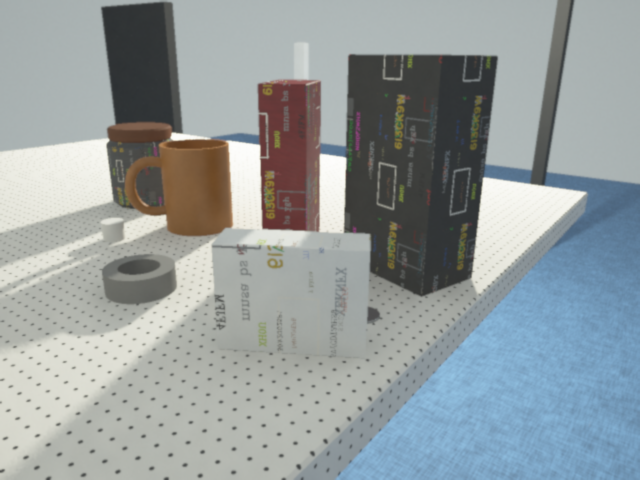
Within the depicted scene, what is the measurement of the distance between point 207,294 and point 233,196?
297 mm

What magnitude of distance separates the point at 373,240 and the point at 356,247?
137 millimetres

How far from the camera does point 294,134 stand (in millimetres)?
425

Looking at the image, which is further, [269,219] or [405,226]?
[269,219]

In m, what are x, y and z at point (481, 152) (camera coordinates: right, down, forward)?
(0.123, -0.067, 0.392)

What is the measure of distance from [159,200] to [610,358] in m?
1.66

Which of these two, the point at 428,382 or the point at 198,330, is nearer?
the point at 198,330

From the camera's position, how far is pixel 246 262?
0.30 meters

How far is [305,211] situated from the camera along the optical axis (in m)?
0.45

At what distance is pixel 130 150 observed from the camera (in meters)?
0.59

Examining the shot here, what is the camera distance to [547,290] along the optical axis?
2.21 m

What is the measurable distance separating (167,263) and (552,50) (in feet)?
7.54

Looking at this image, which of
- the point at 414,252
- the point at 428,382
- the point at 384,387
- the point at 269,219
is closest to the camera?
the point at 384,387

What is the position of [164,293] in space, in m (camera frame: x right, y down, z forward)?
(-0.119, 0.041, 0.392)

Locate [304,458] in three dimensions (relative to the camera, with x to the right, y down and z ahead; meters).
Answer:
(-0.007, 0.101, 0.237)

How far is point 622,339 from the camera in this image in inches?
72.19

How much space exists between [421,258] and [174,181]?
0.861 ft

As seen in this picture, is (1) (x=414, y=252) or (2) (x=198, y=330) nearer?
(2) (x=198, y=330)

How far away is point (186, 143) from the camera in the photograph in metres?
0.56

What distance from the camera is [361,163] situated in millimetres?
423

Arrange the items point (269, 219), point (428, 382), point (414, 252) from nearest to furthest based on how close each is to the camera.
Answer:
point (414, 252) → point (269, 219) → point (428, 382)

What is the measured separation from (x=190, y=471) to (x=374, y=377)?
0.377ft

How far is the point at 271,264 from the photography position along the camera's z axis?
0.30 meters
